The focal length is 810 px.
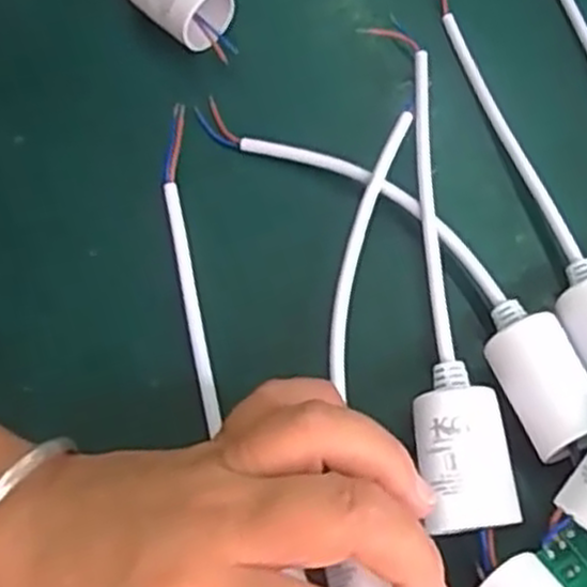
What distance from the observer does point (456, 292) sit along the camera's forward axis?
298mm

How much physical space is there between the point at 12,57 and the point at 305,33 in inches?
5.00

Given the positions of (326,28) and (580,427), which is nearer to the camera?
(580,427)

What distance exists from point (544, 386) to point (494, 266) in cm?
5.8

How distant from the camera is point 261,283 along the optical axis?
31.6 cm

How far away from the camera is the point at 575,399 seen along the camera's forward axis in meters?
0.252

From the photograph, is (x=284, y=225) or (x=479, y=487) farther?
(x=284, y=225)

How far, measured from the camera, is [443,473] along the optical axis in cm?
25.5

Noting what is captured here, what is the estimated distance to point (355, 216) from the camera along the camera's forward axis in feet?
1.010

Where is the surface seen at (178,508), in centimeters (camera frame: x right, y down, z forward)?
(-3.0, 5.7, 22.7)

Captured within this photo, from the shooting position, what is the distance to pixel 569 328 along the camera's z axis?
10.59 inches

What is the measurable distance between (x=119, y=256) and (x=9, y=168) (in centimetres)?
6.1

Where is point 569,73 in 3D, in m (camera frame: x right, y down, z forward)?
(0.117, -0.094, 0.331)

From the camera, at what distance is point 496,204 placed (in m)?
0.314

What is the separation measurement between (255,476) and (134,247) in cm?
13.3

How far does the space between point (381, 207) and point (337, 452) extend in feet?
0.366

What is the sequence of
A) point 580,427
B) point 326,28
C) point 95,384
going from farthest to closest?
point 326,28
point 95,384
point 580,427

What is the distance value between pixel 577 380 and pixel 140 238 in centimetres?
17.8

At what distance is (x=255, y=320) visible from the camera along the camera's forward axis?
1.017 ft

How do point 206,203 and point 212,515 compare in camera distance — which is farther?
point 206,203

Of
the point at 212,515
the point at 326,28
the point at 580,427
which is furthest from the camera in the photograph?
the point at 326,28

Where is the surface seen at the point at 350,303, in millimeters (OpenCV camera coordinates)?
(21, 3, 298)

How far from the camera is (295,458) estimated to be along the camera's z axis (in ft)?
0.758
